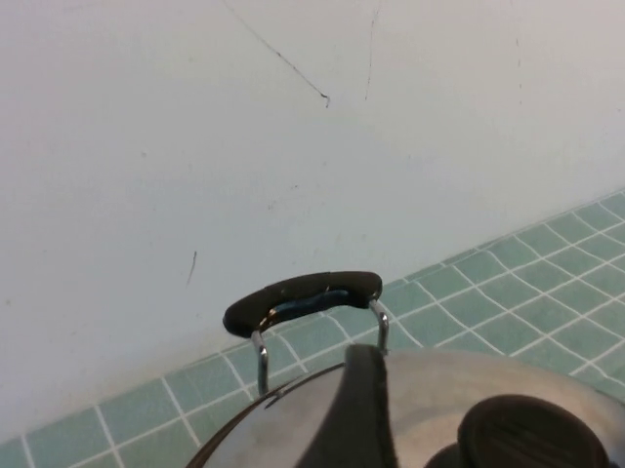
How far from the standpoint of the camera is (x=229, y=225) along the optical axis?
481 millimetres

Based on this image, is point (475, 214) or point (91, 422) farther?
point (475, 214)

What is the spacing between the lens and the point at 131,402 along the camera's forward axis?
1.591ft

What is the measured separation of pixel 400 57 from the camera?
0.504m

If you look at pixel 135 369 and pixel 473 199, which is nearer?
pixel 135 369

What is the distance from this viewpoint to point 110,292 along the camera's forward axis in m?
0.445

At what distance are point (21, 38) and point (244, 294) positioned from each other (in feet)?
0.881

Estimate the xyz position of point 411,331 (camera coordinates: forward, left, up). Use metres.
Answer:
(0.577, -0.100, -0.088)

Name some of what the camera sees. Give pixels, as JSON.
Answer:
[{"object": "knob", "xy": [532, 433]}]

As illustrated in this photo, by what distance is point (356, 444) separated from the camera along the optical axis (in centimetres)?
7.7

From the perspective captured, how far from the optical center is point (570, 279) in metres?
0.655

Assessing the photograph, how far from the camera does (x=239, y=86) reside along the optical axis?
432 mm

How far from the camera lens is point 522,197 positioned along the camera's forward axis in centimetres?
70.6

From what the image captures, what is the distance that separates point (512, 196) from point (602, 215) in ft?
0.593

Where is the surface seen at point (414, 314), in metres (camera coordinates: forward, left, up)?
(0.601, -0.108, -0.074)

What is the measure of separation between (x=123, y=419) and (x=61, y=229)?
16.4cm

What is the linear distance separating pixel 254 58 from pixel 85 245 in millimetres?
180

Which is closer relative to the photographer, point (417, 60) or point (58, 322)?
point (58, 322)
